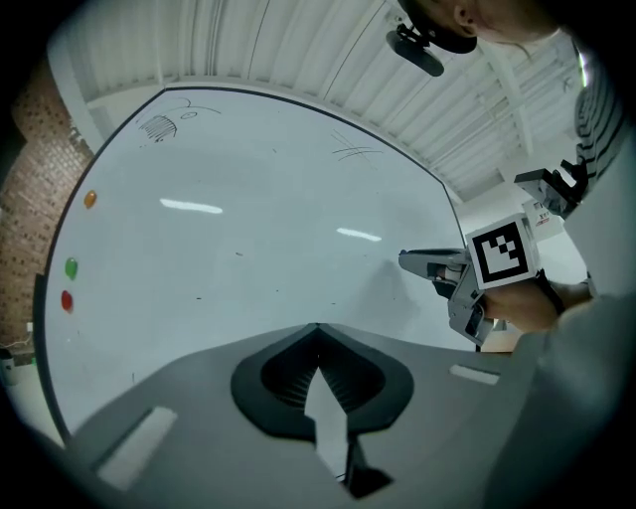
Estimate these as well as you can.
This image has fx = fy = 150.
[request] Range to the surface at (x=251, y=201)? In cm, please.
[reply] 21.6 cm.
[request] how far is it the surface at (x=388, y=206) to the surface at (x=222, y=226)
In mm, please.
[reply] 360 mm.
